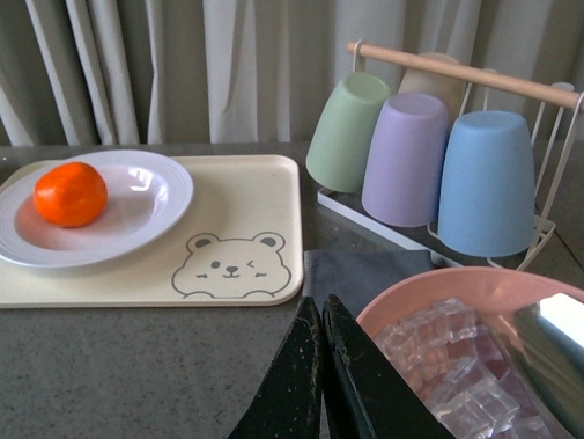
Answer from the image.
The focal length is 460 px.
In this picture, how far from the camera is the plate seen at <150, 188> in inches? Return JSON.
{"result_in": 22.3}
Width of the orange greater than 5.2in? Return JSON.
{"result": false}
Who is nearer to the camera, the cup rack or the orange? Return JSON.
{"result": "cup rack"}
